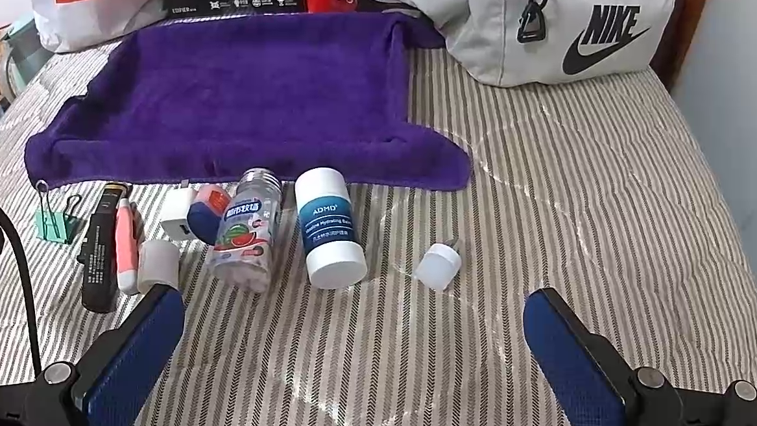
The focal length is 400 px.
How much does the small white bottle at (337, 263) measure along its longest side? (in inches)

3 inches

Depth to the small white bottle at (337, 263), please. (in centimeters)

22 centimeters

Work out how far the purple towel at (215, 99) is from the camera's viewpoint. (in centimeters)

37 centimeters

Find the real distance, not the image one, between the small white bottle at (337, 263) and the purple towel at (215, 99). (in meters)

0.23 meters

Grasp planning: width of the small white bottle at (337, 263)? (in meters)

0.03 meters

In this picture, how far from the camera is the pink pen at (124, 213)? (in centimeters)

28 centimeters

